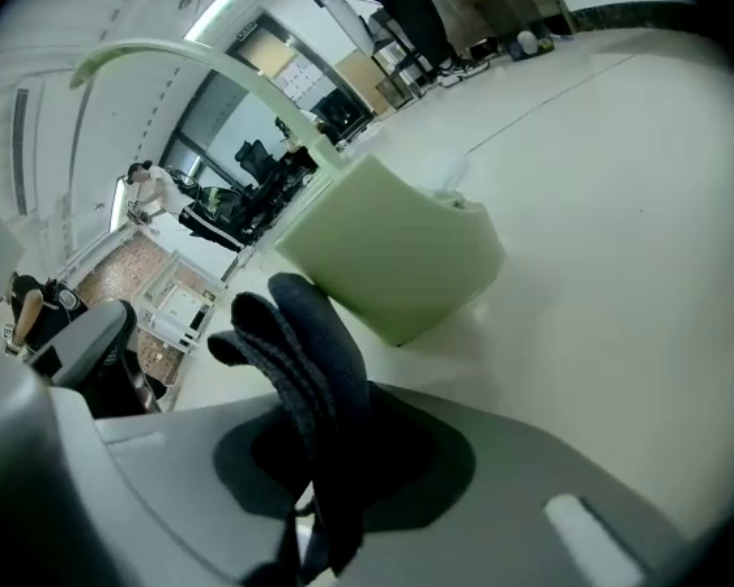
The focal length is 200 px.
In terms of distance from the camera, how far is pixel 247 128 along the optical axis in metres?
2.32

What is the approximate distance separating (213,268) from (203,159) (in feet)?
7.61

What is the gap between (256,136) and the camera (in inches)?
96.08

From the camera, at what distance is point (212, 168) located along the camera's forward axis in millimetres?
2579

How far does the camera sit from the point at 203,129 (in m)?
2.13

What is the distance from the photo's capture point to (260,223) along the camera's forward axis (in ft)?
10.83

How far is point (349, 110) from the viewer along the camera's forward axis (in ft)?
7.77

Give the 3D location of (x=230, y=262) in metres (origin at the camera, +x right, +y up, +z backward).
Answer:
(-2.954, 0.659, -3.704)

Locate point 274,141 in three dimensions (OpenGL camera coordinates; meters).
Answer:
(-1.483, 2.515, -2.555)

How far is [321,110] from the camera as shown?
2.33 metres

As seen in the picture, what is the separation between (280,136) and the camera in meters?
2.51

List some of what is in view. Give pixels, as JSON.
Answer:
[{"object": "dark cloth", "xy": [314, 352]}]
